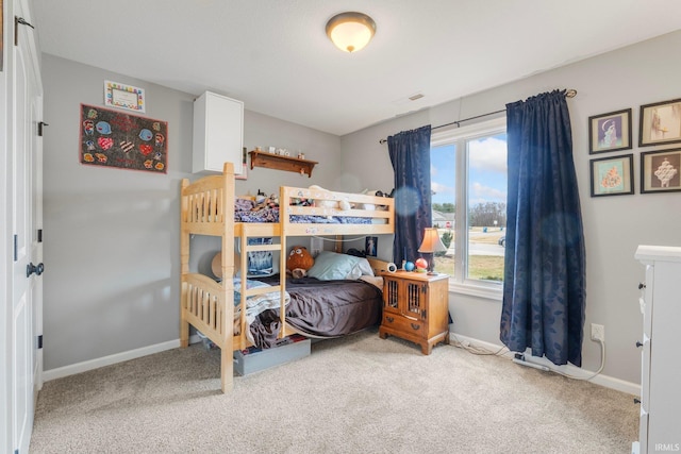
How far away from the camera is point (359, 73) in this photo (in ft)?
8.32

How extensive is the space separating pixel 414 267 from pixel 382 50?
1965mm

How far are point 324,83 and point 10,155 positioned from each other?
2175 mm

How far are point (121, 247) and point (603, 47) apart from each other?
3.96 metres

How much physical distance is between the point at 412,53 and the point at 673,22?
1.56 m

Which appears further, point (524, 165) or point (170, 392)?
point (524, 165)

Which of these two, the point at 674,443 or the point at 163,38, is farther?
the point at 163,38

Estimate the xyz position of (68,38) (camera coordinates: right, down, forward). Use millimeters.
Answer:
(-1862, -1290, 2104)

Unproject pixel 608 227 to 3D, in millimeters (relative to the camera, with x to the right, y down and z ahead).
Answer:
(1919, 0, 2203)

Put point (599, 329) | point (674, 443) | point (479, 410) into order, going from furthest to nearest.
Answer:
point (599, 329) > point (479, 410) > point (674, 443)

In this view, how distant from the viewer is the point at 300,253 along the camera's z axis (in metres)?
3.67

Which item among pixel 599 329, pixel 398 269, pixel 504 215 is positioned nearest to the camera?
pixel 599 329

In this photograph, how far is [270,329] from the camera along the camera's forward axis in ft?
7.72

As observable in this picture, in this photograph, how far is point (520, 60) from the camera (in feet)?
7.55

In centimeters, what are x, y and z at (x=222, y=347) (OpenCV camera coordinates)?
(-81, 82, 211)

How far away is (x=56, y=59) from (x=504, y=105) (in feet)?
11.9

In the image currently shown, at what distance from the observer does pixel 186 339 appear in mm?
2859

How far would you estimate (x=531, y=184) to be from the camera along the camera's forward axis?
244cm

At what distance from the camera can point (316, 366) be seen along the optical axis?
8.06 ft

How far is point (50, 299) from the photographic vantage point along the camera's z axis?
227cm

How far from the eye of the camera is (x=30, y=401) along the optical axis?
165 centimetres

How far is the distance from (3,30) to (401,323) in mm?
2983

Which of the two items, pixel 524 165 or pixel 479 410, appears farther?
pixel 524 165
